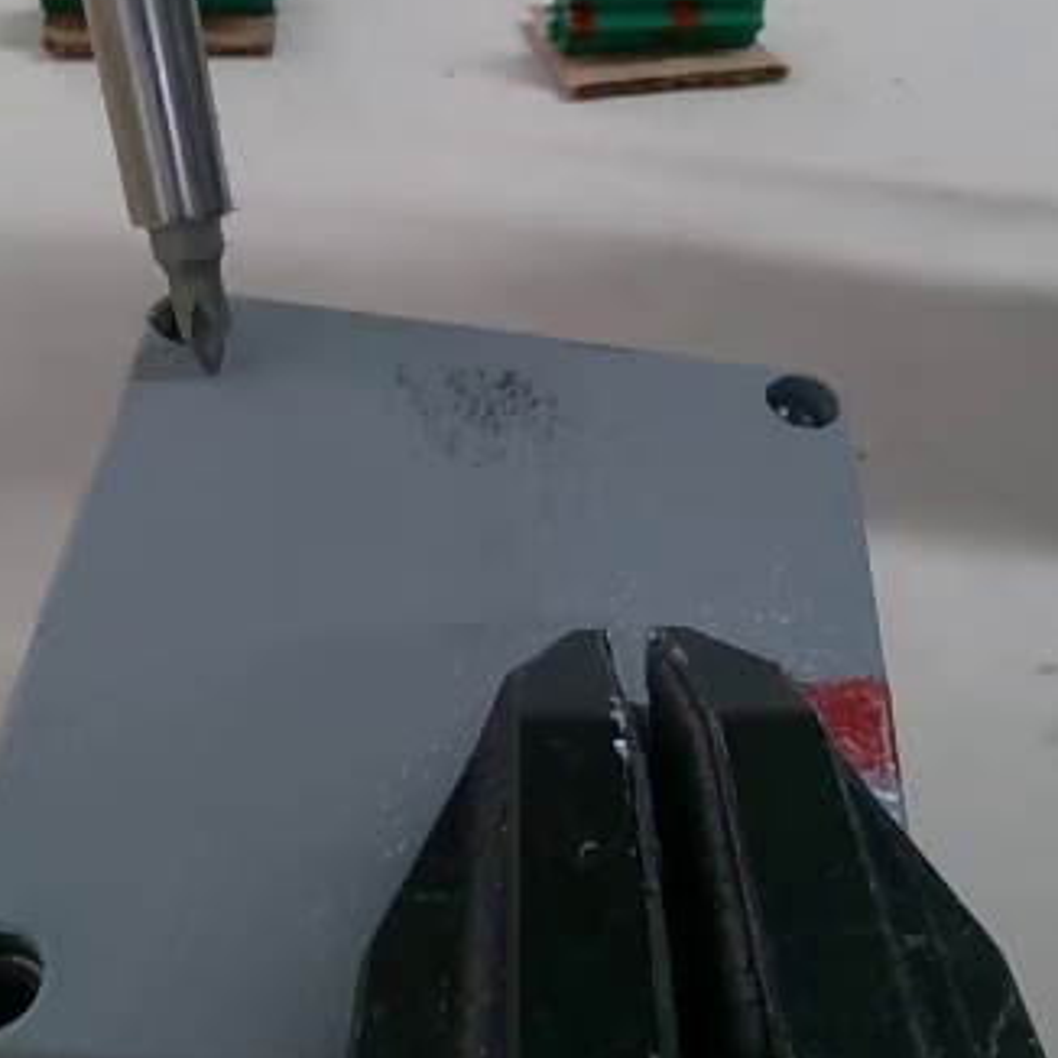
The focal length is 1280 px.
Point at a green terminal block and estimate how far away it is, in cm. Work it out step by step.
Location: (611, 11)
Endpoints: (548, 17), (765, 2)
Apparent span = √((765 - 548)² + (17 - 2)²) = 218 px
Real span ≈ 4.7 cm
Depth = focal length · real span / apparent span = 1280 · 4.7 / 218 = 27.6 cm
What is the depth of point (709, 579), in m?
0.113
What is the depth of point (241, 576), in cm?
10.7
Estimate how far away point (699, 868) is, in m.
0.074
